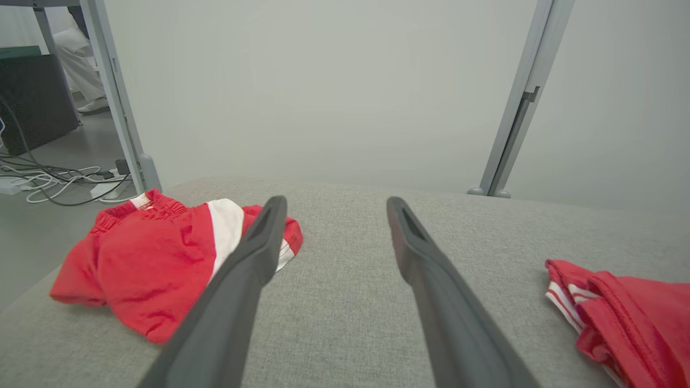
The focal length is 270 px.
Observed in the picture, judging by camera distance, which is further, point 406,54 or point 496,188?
point 496,188

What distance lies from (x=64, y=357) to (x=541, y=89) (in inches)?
32.30

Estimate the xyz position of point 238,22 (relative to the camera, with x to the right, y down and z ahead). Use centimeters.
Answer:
(-24.0, -37.3, 58.2)

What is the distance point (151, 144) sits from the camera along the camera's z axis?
0.766 metres

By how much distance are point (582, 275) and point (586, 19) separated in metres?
0.572

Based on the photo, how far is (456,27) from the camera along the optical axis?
0.534 m

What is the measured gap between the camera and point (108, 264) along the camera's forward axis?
19.1 centimetres

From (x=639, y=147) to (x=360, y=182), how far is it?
679mm

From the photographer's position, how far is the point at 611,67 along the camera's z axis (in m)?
0.527

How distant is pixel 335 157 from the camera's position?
0.707 m

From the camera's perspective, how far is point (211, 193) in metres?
0.393

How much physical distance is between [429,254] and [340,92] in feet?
1.979

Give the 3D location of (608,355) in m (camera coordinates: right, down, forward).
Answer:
(0.173, 0.111, 0.162)

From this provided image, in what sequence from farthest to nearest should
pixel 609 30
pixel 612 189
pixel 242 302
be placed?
pixel 612 189
pixel 609 30
pixel 242 302

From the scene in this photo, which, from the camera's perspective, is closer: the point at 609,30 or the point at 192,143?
the point at 609,30

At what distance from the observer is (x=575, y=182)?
654mm

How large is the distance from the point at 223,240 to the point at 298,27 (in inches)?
20.75

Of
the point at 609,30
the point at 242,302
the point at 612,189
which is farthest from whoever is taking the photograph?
the point at 612,189

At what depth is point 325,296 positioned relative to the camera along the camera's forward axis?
0.728 ft

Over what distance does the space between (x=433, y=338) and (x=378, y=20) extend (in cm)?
62.2

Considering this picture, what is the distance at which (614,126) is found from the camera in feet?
1.900

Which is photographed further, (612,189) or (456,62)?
(612,189)

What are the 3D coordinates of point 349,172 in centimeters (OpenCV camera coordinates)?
(1.1, -4.0, 72.3)
